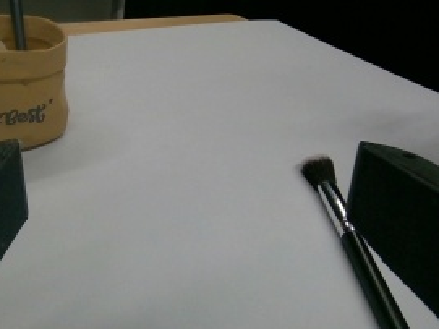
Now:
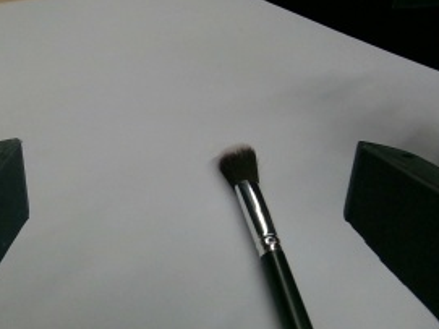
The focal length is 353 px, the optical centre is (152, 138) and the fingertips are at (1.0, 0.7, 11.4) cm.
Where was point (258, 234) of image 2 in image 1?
[338, 219]
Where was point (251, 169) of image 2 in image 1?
[330, 173]
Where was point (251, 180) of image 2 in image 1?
[331, 181]
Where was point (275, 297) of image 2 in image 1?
[360, 276]
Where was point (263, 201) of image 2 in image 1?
[341, 197]
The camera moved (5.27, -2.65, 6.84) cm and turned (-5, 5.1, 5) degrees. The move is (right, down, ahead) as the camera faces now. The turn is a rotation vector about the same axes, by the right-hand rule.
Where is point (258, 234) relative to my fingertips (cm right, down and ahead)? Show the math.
In image 1: (338, 219)
Lens distortion: small
Corrected for the turn = (338, 219) rotated by (5, -5.1, -5) degrees = (302, 170)
Disparity in y = 170 - 234 = -64 px
Pixels from centre = 170 - 138 = 32 px
Depth = (focal length * move down - pixels from centre * move ahead) / disparity = (353 * (-2.65) - 32 * 6.84) / (-64) = (-935.45 - 218.88) / (-64) = -1154.33 / (-64) = 18.0 cm
Right of the camera = (x - centre x) * depth / focal length = (258 - 152) * 18.0 / 353 = 5.4 cm
Down from the camera = (y - centre y) * depth / focal length = (234 - 138) * 18.0 / 353 = 4.9 cm
Offset = (right, down, depth) - fingertips = (5.4, 4.9, 18.0) - (1.0, 0.7, 11.4) = (4.4, 4.2, 6.6) cm
Is that point where the fingertips would close? no
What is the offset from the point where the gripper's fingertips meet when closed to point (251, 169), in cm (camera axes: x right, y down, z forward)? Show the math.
In image 1: (330, 173)
Lens distortion: small
Corrected for the turn = (330, 173) rotated by (5, -5.1, -5) degrees = (293, 128)
Disparity in x = 293 - 251 = 42 px
Pixels from centre = 293 - 152 = 141 px
Depth = (focal length * move right - pixels from centre * move ahead) / disparity = (353 * 5.27 - 141 * 6.84) / 42 = (1860.31 - 964.44) / 42 = 895.87 / 42 = 21.3 cm
Right of the camera = (x - centre x) * depth / focal length = (251 - 152) * 21.3 / 353 = 6.0 cm
Down from the camera = (y - centre y) * depth / focal length = (169 - 138) * 21.3 / 353 = 1.9 cm
Offset = (right, down, depth) - fingertips = (6.0, 1.9, 21.3) - (1.0, 0.7, 11.4) = (5.0, 1.2, 9.9) cm
Is that point where the fingertips would close? no
